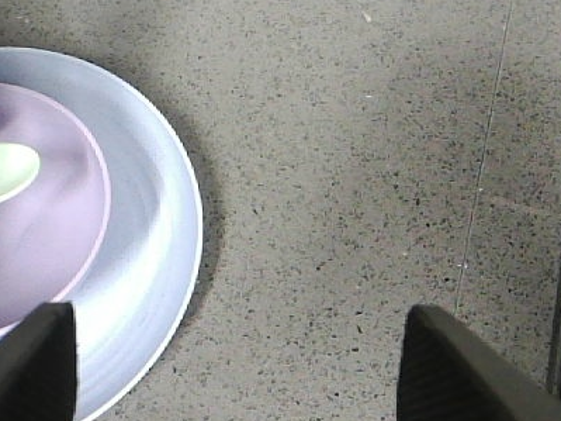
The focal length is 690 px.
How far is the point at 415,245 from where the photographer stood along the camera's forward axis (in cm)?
41.0

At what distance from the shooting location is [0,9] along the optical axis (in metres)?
0.450

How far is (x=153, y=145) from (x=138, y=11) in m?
0.116

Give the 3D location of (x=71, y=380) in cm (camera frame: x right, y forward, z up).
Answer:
(-3.3, 11.0, -2.7)

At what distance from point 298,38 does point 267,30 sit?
0.071 ft

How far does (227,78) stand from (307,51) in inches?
2.26

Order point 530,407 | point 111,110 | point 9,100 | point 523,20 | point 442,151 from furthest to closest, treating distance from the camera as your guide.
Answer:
point 523,20, point 442,151, point 111,110, point 9,100, point 530,407

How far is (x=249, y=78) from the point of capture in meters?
0.445

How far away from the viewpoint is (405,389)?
0.120 metres

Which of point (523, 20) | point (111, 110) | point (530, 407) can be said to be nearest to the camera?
point (530, 407)

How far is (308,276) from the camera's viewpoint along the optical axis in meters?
0.397

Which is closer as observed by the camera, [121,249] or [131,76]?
[121,249]

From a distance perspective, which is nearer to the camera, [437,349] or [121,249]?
[437,349]

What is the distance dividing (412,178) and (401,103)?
53 millimetres

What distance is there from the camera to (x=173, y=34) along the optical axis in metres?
0.454

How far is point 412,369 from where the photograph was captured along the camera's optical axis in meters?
0.115

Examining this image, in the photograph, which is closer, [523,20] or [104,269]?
[104,269]

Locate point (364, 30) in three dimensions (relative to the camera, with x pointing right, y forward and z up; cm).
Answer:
(5.7, 46.8, 12.2)

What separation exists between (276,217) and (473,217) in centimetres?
11.7

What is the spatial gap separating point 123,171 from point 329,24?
0.575 feet

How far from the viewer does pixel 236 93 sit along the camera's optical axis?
44.0 cm

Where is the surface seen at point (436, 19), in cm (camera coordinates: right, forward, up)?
(10.6, 47.6, 13.1)

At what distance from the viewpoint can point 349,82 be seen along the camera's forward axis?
451mm
